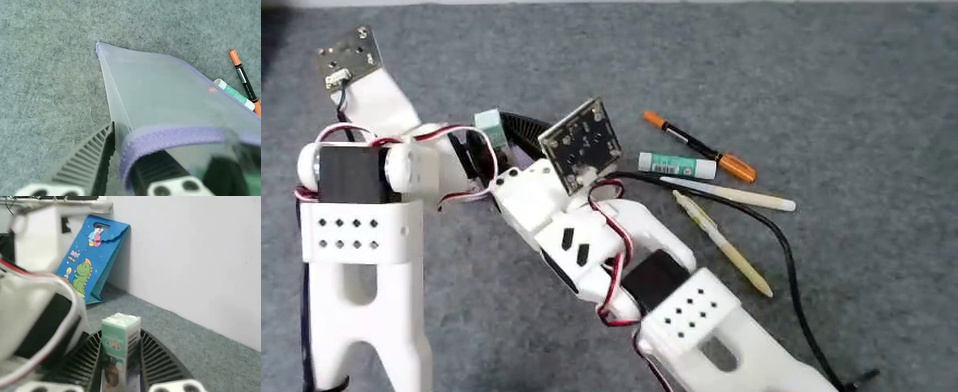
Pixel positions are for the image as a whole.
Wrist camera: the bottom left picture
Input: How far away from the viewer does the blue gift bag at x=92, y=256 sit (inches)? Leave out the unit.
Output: 22.8
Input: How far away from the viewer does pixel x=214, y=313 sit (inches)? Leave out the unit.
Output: 17.4
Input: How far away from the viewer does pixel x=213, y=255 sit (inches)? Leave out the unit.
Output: 15.6
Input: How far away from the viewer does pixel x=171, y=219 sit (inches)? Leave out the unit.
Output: 17.0
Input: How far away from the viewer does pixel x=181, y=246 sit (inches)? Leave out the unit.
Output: 17.3
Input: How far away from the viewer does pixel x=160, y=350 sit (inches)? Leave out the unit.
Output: 4.0
